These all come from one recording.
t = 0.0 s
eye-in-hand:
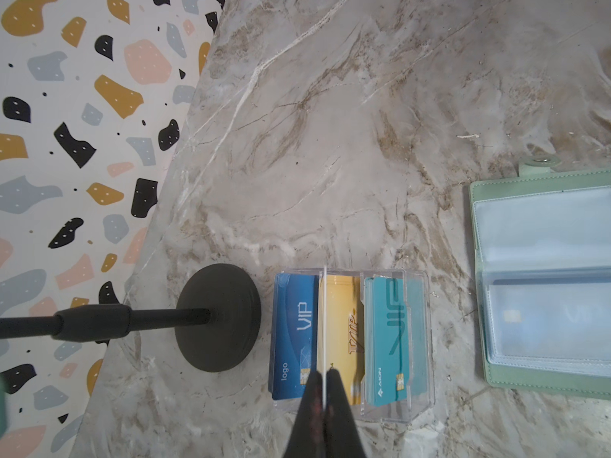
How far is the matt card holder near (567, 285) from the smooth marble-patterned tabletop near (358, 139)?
21.8 centimetres
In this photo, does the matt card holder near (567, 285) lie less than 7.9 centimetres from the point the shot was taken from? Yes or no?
no
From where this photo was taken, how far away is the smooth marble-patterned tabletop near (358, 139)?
28.7 centimetres
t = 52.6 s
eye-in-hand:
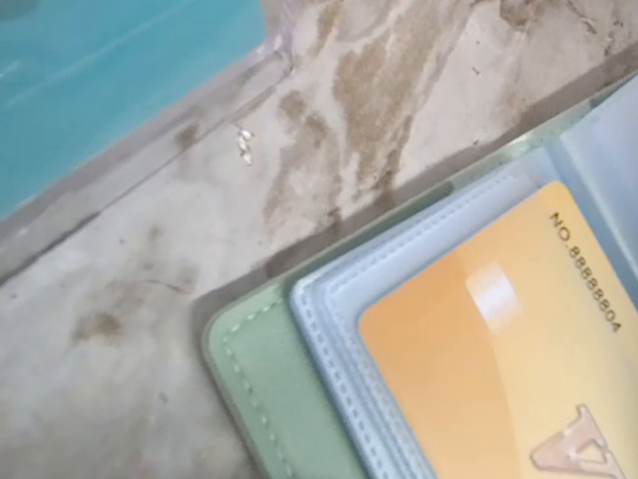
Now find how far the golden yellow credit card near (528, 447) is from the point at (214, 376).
5.6 centimetres
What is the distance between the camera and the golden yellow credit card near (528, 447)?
10.7 centimetres
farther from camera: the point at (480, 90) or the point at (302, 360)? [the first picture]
the point at (480, 90)
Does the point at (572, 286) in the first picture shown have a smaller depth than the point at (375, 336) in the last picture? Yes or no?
no
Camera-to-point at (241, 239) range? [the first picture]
32.3 centimetres
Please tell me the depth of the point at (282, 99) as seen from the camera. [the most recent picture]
11.8 centimetres
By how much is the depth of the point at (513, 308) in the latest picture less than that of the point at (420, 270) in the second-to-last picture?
11.4 centimetres
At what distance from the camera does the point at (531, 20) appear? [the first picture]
23.9 centimetres
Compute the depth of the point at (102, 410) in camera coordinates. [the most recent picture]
9.6 centimetres
